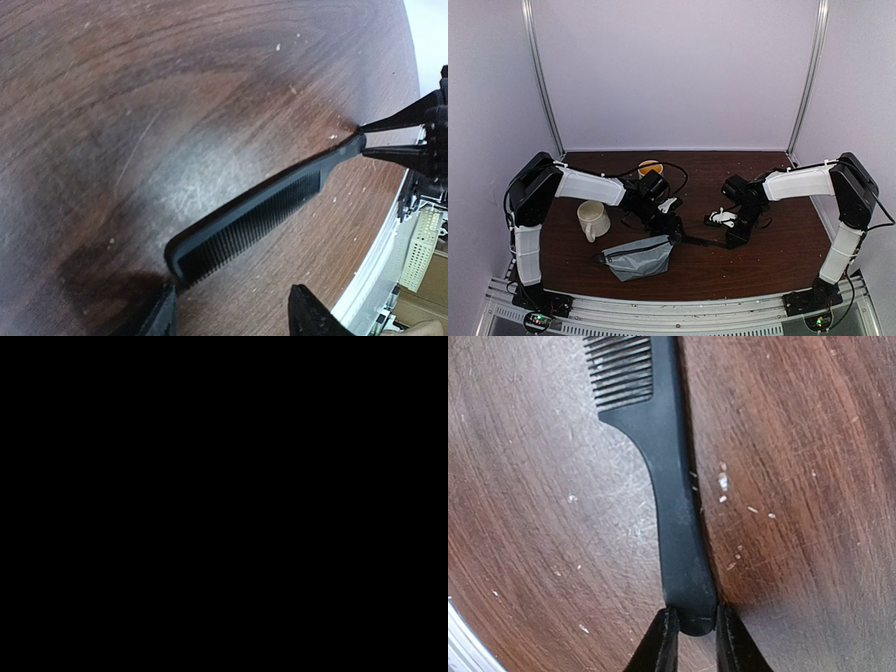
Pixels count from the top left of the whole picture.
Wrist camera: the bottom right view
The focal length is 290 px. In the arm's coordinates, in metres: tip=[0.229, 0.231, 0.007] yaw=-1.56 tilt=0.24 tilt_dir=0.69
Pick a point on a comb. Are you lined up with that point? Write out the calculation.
Comb: pixel (659, 432)
Going straight down, the gripper lands at: (696, 619)
Error right in the image ≈ -0.008 m
Error up in the image ≈ 0.065 m
Image right, in the arm's axes = (cos(yaw), sin(yaw)) = (cos(-1.56), sin(-1.56)) = (0.011, -1.000)
Image up, in the arm's axes = (-sin(yaw), cos(yaw)) = (1.000, 0.011)
Move = error right × image right + error up × image up = -0.008 × (0.011, -1.000) + 0.065 × (1.000, 0.011) = (0.065, 0.009) m
Goal = tip + move = (0.229, 0.231) + (0.065, 0.009) = (0.294, 0.240) m
Length of the move = √(0.065² + 0.009²) = 0.066 m
Lined up (within 0.02 m)? 0.066 ≥ 0.02, so no
